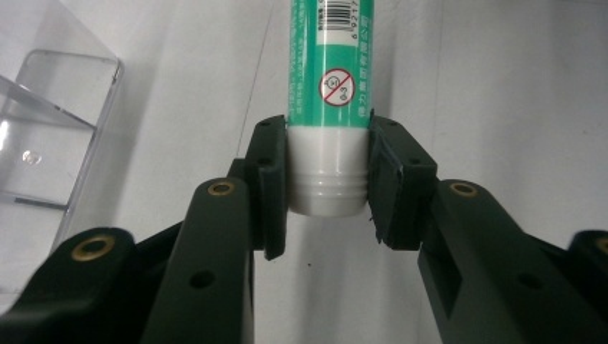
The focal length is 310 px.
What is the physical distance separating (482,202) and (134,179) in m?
0.149

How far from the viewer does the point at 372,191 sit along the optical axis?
84mm

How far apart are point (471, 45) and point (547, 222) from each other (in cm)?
9.4

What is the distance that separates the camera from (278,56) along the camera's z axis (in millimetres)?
166

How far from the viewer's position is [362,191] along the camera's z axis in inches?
3.27

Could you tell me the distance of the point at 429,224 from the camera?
0.073m

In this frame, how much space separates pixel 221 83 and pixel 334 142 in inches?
4.22

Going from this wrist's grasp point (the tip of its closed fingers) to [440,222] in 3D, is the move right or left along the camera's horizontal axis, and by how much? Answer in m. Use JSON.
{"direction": "right", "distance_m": 0.025}

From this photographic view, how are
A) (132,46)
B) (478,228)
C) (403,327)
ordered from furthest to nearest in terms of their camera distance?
(132,46), (403,327), (478,228)

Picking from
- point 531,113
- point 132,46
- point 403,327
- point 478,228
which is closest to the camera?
point 478,228

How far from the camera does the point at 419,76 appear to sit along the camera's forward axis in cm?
15.8

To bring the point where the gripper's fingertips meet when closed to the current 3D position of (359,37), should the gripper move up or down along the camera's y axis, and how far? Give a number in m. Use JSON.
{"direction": "up", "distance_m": 0.029}

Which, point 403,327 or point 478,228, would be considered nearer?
point 478,228

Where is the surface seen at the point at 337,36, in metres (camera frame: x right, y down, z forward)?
(0.008, -0.034, 0.077)

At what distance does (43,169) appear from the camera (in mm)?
157

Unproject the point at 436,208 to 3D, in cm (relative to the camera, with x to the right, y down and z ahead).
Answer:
(3.0, 0.8, 7.1)

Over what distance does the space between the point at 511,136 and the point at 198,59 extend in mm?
163

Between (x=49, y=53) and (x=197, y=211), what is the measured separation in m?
0.181

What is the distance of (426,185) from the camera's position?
2.85 inches

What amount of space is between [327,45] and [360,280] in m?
0.098

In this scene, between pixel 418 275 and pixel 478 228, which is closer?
pixel 478 228

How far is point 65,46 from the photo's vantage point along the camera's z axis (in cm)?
17.7

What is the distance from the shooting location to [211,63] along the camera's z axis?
0.167 meters

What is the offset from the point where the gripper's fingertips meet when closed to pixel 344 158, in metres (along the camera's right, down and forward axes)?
(0.006, 0.001, -0.029)

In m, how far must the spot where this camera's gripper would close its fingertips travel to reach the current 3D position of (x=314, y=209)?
0.031

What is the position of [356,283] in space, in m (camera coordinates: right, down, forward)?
(0.022, 0.048, 0.134)

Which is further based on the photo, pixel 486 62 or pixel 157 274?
pixel 486 62
